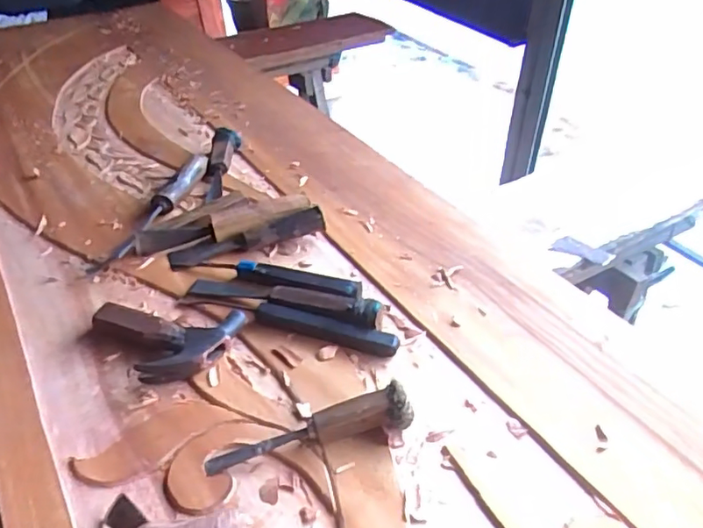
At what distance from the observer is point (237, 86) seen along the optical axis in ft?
3.495

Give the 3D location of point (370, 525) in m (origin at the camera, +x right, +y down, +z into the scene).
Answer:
(0.014, 0.201, 0.425)

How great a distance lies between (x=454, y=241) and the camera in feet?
2.302

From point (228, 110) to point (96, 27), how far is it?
1.856ft

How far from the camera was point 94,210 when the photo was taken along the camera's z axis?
749 mm

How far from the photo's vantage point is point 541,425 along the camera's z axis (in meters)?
0.497

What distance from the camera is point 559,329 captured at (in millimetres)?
585

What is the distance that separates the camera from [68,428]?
19.46 inches

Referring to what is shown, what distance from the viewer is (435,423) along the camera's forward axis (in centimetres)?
50.0

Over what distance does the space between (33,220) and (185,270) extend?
242 mm

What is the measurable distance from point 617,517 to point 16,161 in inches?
35.43

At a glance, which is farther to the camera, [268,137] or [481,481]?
[268,137]

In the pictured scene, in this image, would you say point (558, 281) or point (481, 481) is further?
point (558, 281)

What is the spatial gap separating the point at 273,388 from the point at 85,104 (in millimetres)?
742

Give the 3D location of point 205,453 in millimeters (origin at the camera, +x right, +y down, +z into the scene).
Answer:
(-125, 162, 473)

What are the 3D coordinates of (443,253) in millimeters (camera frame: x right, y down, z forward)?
(114, -12, 681)

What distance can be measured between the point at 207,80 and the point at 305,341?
2.456 ft

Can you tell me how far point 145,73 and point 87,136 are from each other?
275mm

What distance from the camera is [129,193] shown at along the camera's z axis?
795 millimetres

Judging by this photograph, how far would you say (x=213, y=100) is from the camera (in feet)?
3.286

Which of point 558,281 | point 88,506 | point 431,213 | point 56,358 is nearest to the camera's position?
point 88,506

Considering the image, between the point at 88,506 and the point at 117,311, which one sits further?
the point at 117,311

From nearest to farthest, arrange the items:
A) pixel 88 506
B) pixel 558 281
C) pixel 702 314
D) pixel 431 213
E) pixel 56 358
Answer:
pixel 88 506
pixel 56 358
pixel 558 281
pixel 431 213
pixel 702 314
